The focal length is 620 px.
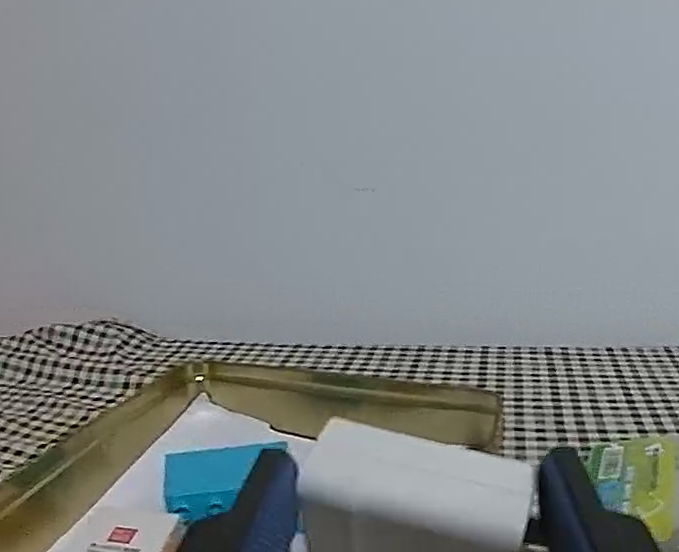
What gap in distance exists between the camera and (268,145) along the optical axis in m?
0.476

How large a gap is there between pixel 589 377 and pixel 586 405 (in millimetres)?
48

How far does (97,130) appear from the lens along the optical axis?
494 millimetres

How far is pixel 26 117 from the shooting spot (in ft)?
1.646

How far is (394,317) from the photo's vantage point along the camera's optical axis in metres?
0.498

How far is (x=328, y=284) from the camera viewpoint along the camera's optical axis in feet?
1.637

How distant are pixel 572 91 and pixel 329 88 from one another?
187mm

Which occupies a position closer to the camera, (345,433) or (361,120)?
(345,433)

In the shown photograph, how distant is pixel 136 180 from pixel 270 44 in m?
0.159

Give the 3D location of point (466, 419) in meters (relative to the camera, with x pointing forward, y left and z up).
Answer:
(0.319, -0.067, -0.077)

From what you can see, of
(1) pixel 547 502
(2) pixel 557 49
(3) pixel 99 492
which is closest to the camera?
(1) pixel 547 502

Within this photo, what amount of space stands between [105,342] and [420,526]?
48.1 centimetres

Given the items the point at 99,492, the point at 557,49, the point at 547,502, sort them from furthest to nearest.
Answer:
the point at 557,49 → the point at 99,492 → the point at 547,502

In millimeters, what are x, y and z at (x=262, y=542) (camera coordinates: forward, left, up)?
(93, 13, -43)

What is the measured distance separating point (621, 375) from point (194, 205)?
364mm

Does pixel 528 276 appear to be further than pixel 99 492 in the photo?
Yes

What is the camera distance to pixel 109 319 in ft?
1.780

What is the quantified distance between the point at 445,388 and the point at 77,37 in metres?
0.420

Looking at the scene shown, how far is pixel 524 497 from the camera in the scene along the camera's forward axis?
0.106m

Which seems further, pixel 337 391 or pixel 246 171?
pixel 246 171

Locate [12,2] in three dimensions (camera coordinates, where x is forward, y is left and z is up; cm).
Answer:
(47.4, 31.1, 25.1)

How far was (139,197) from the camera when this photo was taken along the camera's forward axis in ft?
1.656

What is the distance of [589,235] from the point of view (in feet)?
1.516
